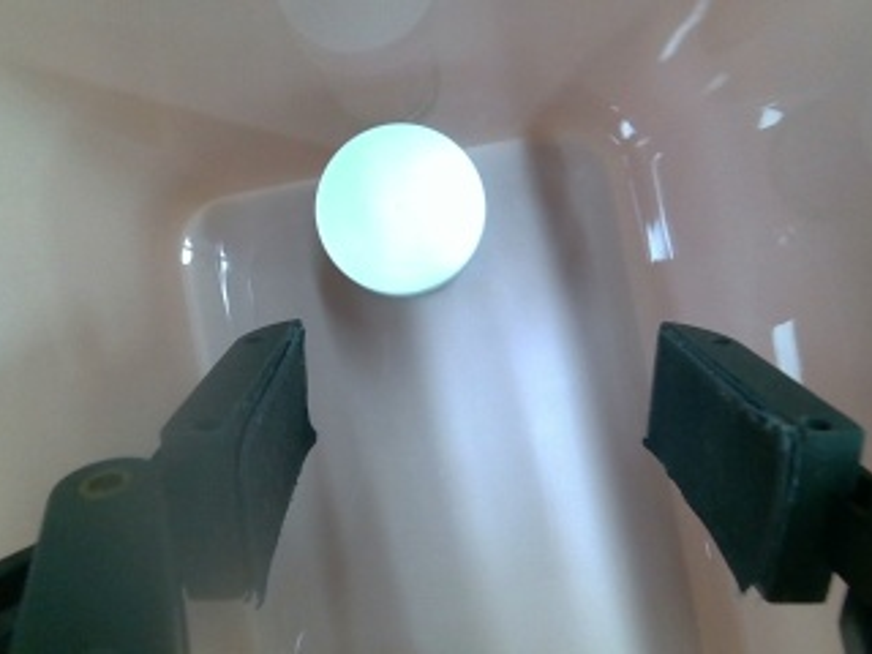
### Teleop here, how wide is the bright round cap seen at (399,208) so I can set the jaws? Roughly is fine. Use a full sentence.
A grasp on the bright round cap seen at (399,208) requires a jaw opening of about 4 centimetres.

